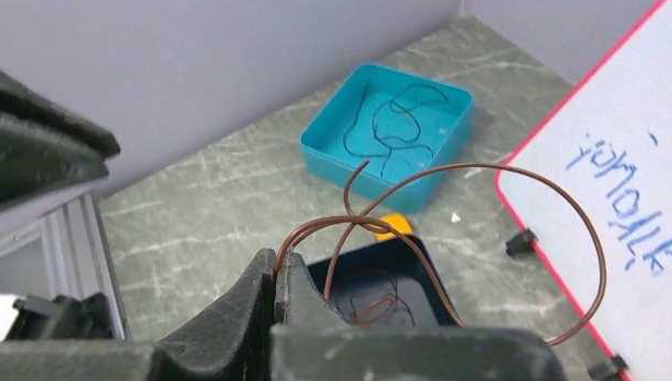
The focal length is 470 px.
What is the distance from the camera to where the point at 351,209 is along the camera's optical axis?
2.107ft

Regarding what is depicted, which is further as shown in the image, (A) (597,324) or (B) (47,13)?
(B) (47,13)

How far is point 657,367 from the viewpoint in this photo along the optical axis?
0.428 m

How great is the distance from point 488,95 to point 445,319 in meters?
0.359

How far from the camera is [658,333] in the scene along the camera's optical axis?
431 millimetres

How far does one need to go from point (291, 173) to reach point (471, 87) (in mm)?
303

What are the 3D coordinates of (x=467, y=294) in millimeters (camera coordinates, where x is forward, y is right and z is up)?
(550, 149, -119)

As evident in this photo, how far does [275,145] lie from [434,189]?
0.252 m

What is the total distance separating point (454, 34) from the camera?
82.0cm

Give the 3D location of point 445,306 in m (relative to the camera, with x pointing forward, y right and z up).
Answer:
(0.506, 0.115, -0.122)

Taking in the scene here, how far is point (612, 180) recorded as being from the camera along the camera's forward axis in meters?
0.484

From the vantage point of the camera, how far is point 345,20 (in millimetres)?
752

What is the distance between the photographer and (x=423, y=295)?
555mm

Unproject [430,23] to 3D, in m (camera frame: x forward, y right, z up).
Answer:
(0.852, 0.164, 0.293)

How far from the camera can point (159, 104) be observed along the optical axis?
67.8 cm

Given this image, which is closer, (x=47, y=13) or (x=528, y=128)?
(x=47, y=13)

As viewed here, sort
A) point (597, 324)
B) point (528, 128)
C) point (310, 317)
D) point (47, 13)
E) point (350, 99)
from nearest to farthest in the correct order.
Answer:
1. point (310, 317)
2. point (597, 324)
3. point (47, 13)
4. point (528, 128)
5. point (350, 99)

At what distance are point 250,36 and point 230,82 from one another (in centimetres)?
7.7

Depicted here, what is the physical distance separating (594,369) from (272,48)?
57.4cm

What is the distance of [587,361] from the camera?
19.31 inches

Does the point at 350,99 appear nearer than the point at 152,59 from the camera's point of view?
No

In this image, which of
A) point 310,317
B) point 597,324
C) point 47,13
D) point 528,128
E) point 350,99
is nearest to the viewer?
point 310,317

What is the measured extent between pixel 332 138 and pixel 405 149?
0.110 m
